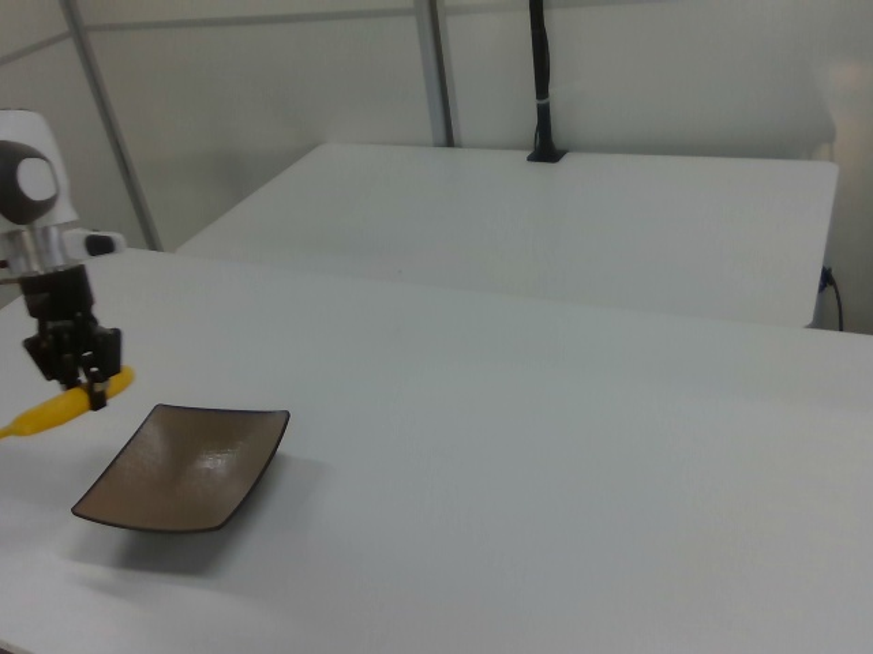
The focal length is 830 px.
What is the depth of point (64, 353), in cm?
100.5
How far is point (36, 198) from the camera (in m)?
0.875
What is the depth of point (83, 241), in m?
0.967
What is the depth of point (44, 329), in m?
1.005
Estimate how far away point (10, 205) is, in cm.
85.0
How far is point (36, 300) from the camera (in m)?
0.962
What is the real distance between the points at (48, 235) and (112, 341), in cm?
14.1
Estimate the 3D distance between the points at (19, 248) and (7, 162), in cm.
12.6
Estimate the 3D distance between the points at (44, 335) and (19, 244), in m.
0.126
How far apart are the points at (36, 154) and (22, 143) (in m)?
0.024
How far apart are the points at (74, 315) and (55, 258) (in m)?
0.073
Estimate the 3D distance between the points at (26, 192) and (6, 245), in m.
0.117
